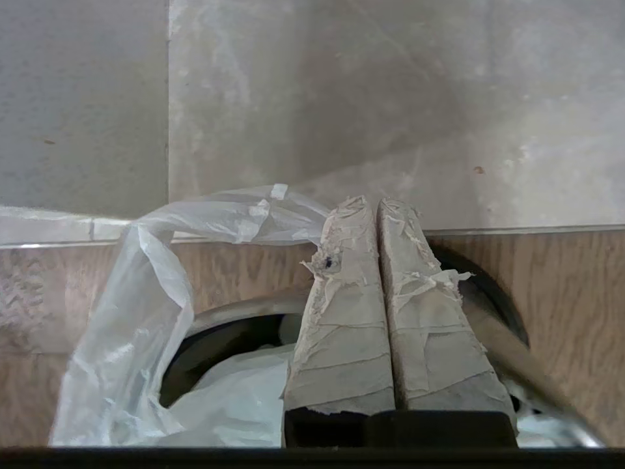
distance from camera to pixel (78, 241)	514 mm.
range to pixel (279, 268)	445 mm.
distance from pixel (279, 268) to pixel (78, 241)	254 mm.
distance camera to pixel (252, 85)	462 mm.
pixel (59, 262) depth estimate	519 mm.
